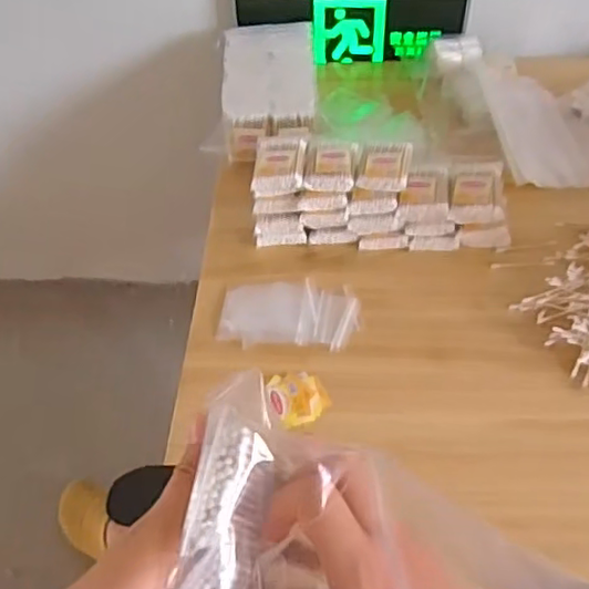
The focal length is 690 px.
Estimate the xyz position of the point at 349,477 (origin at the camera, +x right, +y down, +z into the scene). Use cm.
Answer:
(2.6, 8.5, 31.0)

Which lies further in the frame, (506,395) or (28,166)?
(28,166)

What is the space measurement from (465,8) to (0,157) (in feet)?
3.583

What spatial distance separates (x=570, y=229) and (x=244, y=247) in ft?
1.281

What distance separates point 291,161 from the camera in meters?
0.804

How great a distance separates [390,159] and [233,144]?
22.3 cm

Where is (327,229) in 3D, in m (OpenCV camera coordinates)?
(0.040, -0.073, 0.813)

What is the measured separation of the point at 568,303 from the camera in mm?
724

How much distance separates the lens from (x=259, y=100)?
0.900 meters

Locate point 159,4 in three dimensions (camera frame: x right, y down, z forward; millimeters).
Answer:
(-295, -635, 1573)

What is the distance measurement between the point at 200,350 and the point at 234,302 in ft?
0.225

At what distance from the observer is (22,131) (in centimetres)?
161.1

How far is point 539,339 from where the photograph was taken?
712 mm

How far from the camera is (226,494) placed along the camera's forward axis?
294 mm

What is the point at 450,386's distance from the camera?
27.71 inches

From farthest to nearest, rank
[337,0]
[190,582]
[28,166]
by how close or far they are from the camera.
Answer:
[28,166] > [337,0] > [190,582]

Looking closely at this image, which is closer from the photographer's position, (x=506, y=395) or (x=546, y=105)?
(x=506, y=395)

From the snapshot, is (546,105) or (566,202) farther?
(546,105)

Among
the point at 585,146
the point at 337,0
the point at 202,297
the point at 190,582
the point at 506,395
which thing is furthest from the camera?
the point at 337,0

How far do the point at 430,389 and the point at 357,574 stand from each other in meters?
0.434

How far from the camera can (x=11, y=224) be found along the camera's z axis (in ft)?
5.347

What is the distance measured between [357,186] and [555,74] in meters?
0.479

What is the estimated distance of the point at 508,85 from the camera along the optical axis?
957 mm
